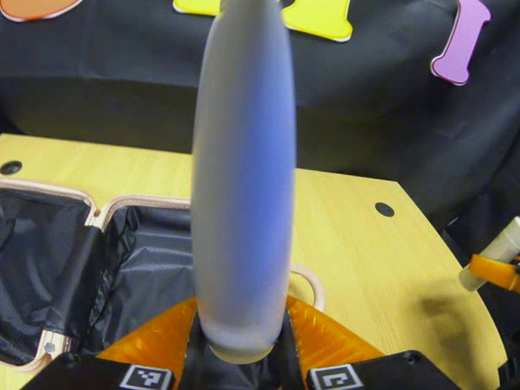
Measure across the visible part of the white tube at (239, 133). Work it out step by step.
Actual span ≈ 2.8 cm
Edges: (193, 132), (296, 136)
Span in pixels = √((296 − 193)² + (136 − 132)²) = 103 px
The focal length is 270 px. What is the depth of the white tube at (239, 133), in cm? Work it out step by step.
Distance = focal length × actual span / span in pixels = 270 × 2.8 / 103 = 7.3 cm
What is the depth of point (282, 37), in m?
0.066
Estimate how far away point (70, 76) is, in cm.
42.5
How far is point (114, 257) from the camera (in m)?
0.292
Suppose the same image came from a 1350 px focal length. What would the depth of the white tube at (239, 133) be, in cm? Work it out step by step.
Distance = focal length × actual span / span in pixels = 1350 × 2.8 / 103 = 36.7 cm
